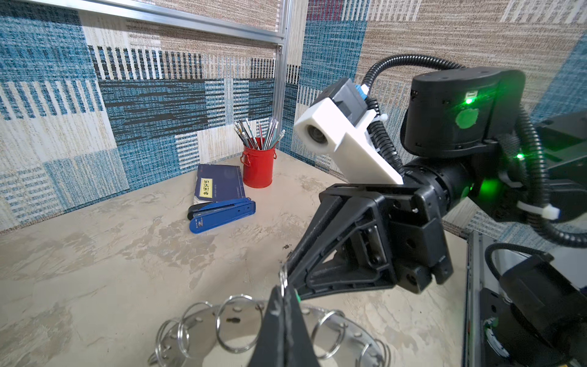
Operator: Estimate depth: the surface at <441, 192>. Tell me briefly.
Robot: Seen from the camera, the surface at <441, 192> lies at a depth of 7.0 inches.
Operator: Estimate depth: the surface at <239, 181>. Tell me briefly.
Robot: Seen from the camera, the surface at <239, 181> lies at a depth of 24.3 inches.
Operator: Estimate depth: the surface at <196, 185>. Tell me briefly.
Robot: Seen from the camera, the surface at <196, 185> lies at a depth of 21.6 inches.
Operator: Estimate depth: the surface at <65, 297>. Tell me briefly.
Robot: Seen from the camera, the surface at <65, 297> lies at a depth of 12.3 inches.
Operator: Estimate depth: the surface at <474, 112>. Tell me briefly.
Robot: Seen from the camera, the surface at <474, 112> lies at a depth of 6.2 inches.
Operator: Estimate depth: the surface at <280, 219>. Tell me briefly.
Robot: Seen from the camera, the surface at <280, 219> lies at a depth of 20.2 inches.
